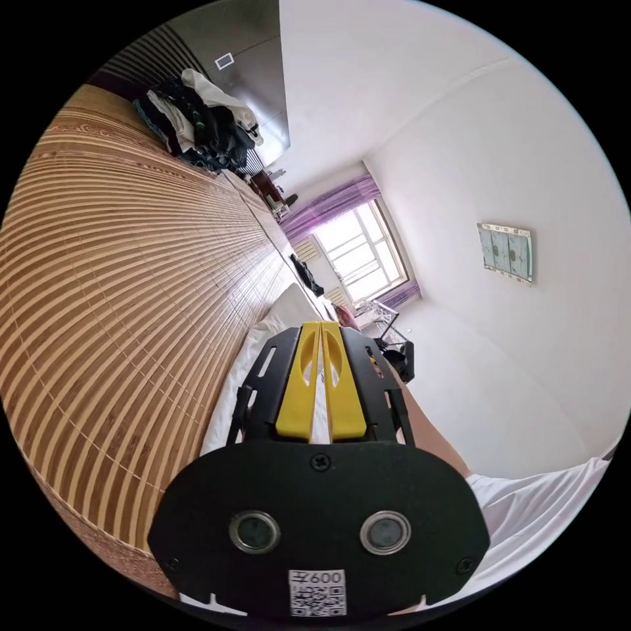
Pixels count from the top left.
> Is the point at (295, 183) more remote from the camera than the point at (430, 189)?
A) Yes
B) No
A)
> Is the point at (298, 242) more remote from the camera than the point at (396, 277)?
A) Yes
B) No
B)
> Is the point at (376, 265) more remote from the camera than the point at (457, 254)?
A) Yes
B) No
A)
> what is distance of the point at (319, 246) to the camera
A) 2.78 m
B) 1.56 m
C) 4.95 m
C)
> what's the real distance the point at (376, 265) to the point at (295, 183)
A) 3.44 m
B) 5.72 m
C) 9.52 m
A)
